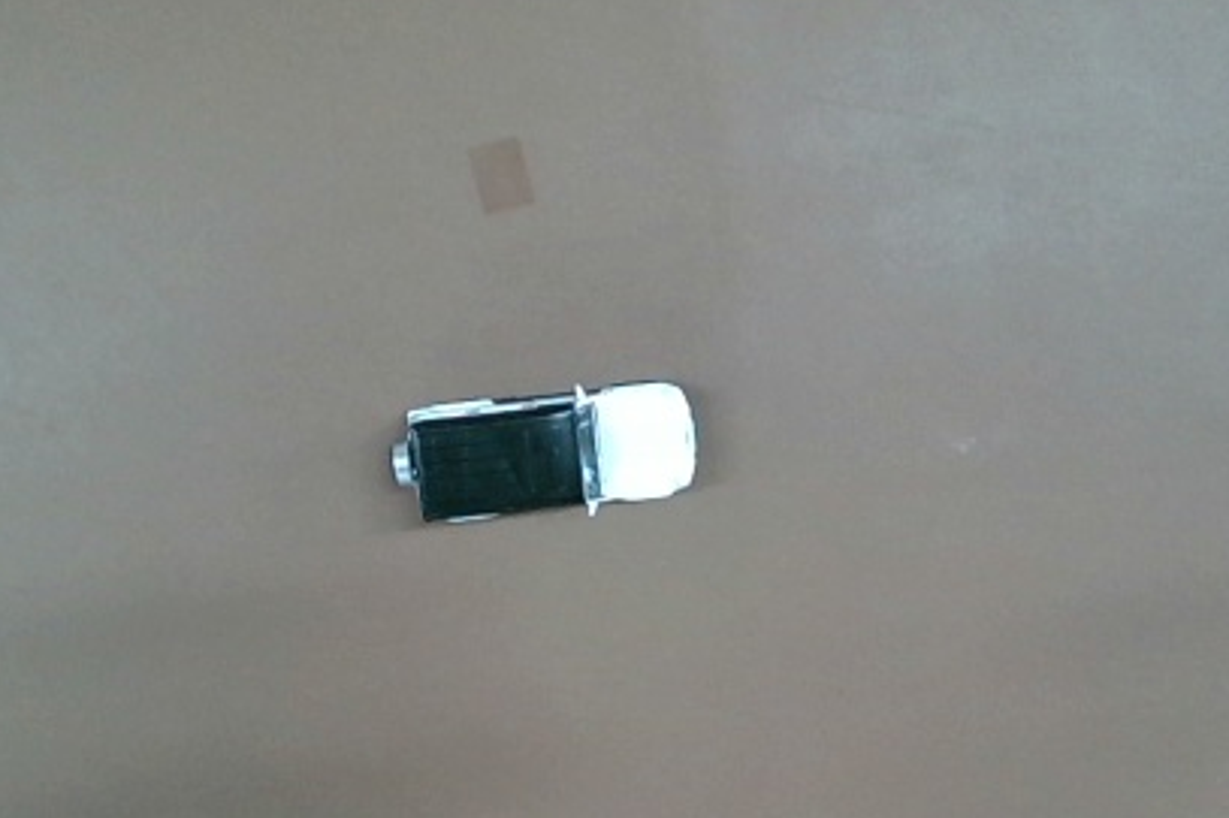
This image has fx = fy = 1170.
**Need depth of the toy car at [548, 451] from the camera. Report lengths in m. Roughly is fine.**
0.52 meters

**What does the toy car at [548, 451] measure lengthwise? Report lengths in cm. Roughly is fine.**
13 centimeters

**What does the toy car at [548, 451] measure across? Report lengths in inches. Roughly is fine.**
2 inches

